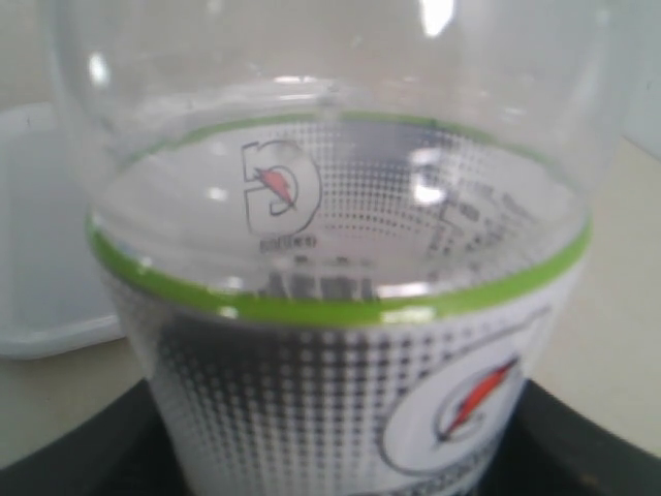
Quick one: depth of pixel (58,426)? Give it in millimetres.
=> 201 millimetres
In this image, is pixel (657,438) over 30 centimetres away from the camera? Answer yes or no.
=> no
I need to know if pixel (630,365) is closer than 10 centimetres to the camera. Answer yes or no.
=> no
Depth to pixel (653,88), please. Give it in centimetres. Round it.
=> 40 centimetres
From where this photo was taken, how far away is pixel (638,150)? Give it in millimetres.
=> 425 millimetres
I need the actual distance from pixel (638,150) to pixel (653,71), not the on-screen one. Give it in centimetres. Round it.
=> 6 centimetres
